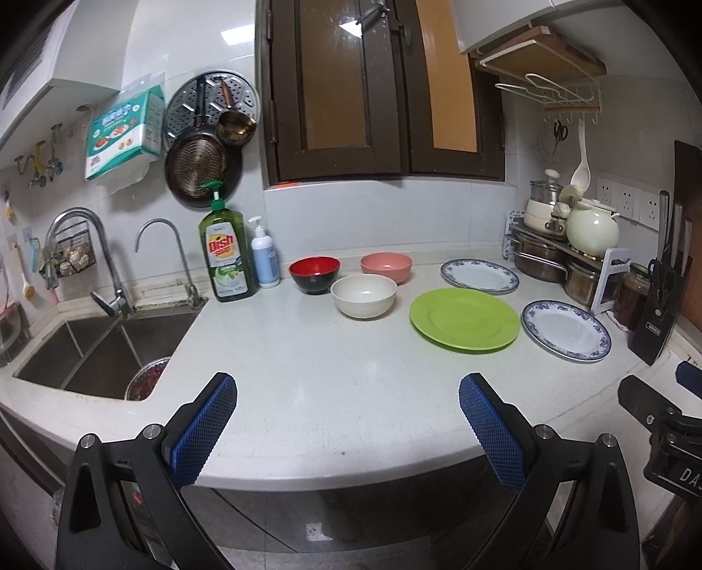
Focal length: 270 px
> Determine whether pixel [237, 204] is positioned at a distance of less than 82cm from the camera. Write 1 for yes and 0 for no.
1
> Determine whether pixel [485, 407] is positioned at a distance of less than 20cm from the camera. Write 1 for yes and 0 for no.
1
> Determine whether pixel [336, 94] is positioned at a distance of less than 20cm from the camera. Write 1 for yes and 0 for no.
0
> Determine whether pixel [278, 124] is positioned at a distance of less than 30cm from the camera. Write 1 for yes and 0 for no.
0
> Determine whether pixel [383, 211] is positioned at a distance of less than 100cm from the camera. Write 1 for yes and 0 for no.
1
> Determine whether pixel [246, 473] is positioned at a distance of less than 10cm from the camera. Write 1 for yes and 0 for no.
0
